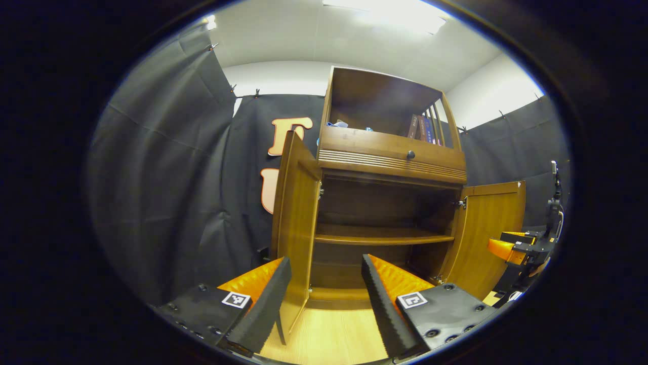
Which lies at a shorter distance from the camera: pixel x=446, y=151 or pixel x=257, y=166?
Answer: Pixel x=446, y=151
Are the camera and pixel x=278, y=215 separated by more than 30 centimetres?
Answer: No
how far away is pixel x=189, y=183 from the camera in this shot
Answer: ~63.1 centimetres
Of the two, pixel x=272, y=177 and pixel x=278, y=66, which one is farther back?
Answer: Pixel x=278, y=66
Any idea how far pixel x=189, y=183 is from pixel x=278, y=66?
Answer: ~156.9 centimetres
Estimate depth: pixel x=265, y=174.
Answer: ~95.4 centimetres
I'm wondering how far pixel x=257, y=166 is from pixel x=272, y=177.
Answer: ~14.1 centimetres
